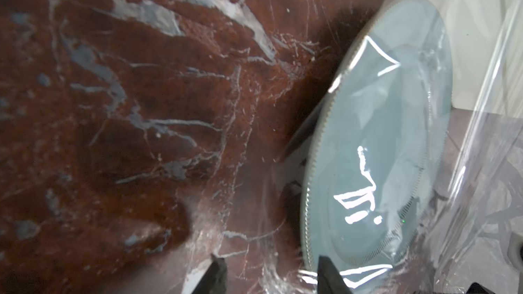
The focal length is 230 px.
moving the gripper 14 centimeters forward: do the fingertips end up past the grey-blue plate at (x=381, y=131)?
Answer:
Yes.
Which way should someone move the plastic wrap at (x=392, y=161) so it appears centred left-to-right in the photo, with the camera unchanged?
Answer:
Left.
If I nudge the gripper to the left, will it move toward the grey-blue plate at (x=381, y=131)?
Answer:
No.
